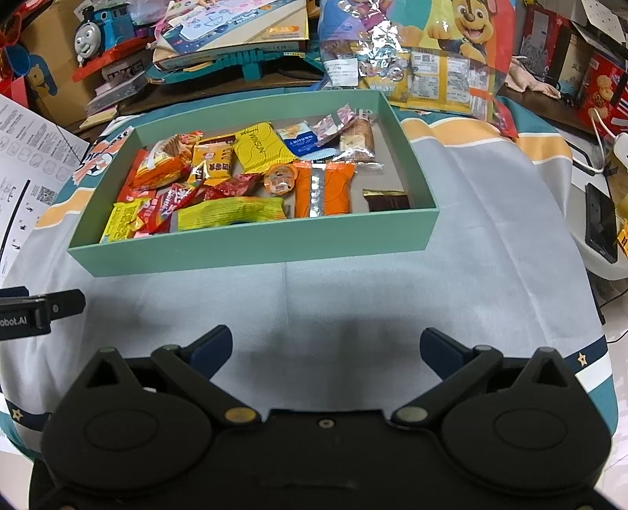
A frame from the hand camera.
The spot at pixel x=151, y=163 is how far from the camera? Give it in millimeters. Its depth is about 294 mm.
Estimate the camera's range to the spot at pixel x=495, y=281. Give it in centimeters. 24.8 cm, roughly.
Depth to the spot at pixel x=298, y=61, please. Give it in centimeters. It's 52.9 cm away.
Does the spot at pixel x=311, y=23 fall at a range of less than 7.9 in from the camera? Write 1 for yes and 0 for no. 0
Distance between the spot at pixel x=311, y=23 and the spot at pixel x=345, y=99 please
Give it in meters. 0.245 m
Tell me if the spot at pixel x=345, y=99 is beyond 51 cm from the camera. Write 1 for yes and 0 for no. 0
